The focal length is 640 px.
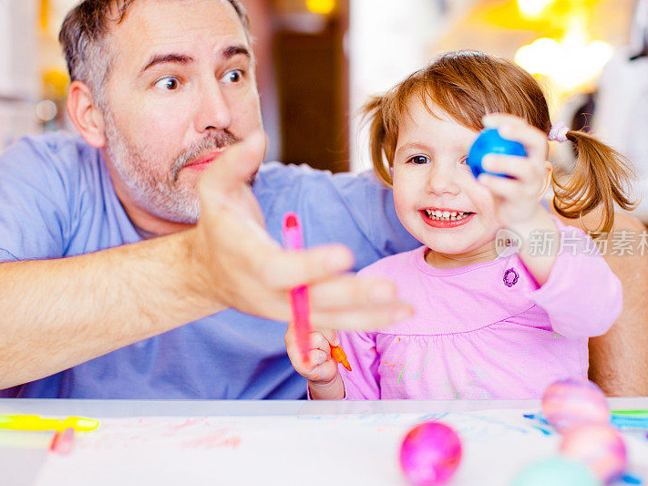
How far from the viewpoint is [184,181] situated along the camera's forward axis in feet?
3.90

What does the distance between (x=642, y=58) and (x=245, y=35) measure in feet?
5.33

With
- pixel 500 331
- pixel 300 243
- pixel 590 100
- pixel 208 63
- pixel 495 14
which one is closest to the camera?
pixel 300 243

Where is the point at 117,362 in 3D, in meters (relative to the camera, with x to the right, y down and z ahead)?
(-0.36, 0.21, 1.13)

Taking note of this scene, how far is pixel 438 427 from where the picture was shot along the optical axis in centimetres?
53

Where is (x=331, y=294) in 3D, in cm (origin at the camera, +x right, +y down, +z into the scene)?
(1, 4, 50)

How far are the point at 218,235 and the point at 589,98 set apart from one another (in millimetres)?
2415

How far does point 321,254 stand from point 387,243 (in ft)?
2.46

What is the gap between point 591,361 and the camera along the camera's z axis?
105 cm

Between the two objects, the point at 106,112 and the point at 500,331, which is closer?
the point at 500,331

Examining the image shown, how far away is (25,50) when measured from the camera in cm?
301

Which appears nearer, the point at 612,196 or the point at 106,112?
the point at 612,196

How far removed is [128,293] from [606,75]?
2.20m

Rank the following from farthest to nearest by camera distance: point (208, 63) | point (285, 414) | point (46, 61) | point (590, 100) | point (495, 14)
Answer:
point (46, 61), point (495, 14), point (590, 100), point (208, 63), point (285, 414)

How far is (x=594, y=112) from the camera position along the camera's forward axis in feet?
8.16

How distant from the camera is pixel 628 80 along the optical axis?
7.52 feet

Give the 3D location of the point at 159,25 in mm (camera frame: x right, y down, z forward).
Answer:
(-297, -393, 1166)

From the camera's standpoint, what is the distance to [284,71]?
20.7ft

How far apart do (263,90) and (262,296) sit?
19.5 ft

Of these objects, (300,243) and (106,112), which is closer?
(300,243)

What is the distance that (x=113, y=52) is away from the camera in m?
1.21

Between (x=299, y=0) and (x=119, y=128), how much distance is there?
18.0 feet

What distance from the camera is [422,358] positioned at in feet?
3.07
